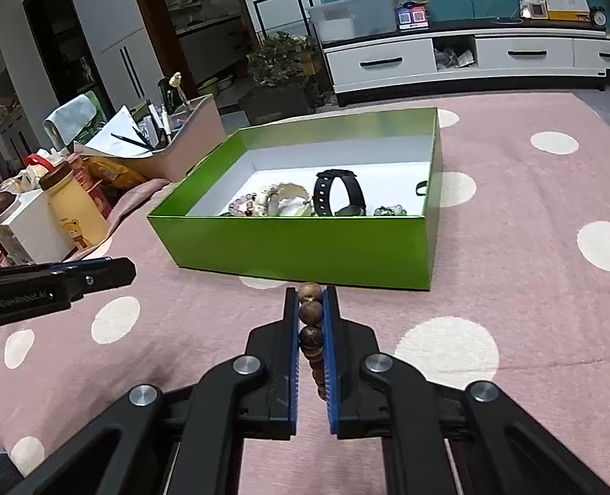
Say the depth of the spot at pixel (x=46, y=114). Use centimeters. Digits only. 281
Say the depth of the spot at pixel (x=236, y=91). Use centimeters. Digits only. 318
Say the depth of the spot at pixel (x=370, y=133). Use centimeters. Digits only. 40
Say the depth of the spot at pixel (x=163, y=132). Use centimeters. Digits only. 56
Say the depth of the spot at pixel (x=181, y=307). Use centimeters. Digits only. 33
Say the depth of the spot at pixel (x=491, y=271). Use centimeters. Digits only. 25
